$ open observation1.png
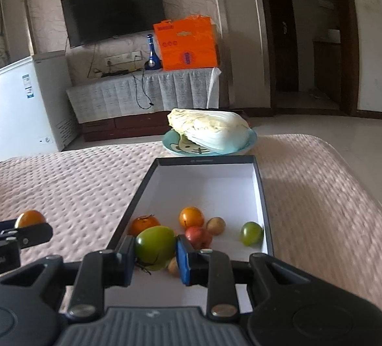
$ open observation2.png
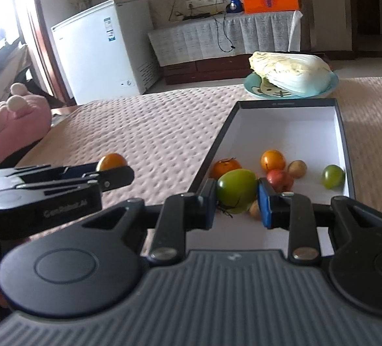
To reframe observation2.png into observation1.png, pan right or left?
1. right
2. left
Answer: 1.
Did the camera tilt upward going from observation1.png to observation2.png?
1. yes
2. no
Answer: 2.
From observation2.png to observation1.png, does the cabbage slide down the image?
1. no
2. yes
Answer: 2.
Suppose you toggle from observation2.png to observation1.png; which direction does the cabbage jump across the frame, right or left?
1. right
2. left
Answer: 2.
